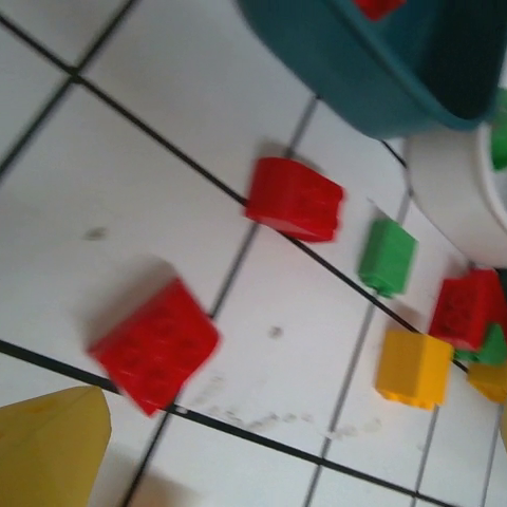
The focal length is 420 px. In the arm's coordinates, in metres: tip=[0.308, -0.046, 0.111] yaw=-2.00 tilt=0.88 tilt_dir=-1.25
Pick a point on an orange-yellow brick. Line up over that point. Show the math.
Orange-yellow brick: pixel (412, 375)
Spot straight below the gripper: (155, 361)
Error right in the image ≈ 0.152 m
Error up in the image ≈ -0.023 m
Image right, in the arm's axes = (cos(yaw), sin(yaw)) = (cos(-2.00), sin(-2.00)) = (-0.416, -0.909)
Image up, in the arm's axes = (-sin(yaw), cos(yaw)) = (0.909, -0.416)
Move = error right × image right + error up × image up = 0.152 × (-0.416, -0.909) + (-0.023) × (0.909, -0.416) = (-0.084, -0.129) m
Goal = tip + move = (0.308, -0.046) + (-0.084, -0.129) = (0.224, -0.175) m
Length of the move = √((-0.084)² + (-0.129)²) = 0.154 m
Lined up to begin with (within 0.02 m)? 0.154 ≥ 0.02, so no
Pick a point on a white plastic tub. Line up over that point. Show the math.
White plastic tub: pixel (492, 231)
Spot straight below the gripper: (155, 361)
Error right in the image ≈ 0.213 m
Error up in the image ≈ 0.067 m
Image right, in the arm's axes = (cos(yaw), sin(yaw)) = (cos(-2.00), sin(-2.00)) = (-0.416, -0.909)
Image up, in the arm's axes = (-sin(yaw), cos(yaw)) = (0.909, -0.416)
Move = error right × image right + error up × image up = 0.213 × (-0.416, -0.909) + 0.067 × (0.909, -0.416) = (-0.028, -0.221) m
Goal = tip + move = (0.308, -0.046) + (-0.028, -0.221) = (0.280, -0.267) m
Length of the move = √((-0.028)² + (-0.221)²) = 0.223 m
Lined up to begin with (within 0.02 m)? 0.223 ≥ 0.02, so no
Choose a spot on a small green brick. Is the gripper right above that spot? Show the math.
Small green brick: pixel (387, 261)
Spot straight below the gripper: (155, 361)
Error right in the image ≈ 0.143 m
Error up in the image ≈ 0.046 m
Image right, in the arm's axes = (cos(yaw), sin(yaw)) = (cos(-2.00), sin(-2.00)) = (-0.416, -0.909)
Image up, in the arm's axes = (-sin(yaw), cos(yaw)) = (0.909, -0.416)
Move = error right × image right + error up × image up = 0.143 × (-0.416, -0.909) + 0.046 × (0.909, -0.416) = (-0.018, -0.149) m
Goal = tip + move = (0.308, -0.046) + (-0.018, -0.149) = (0.290, -0.195) m
Length of the move = √((-0.018)² + (-0.149)²) = 0.150 m
Lined up (within 0.02 m)? 0.150 ≥ 0.02, so no
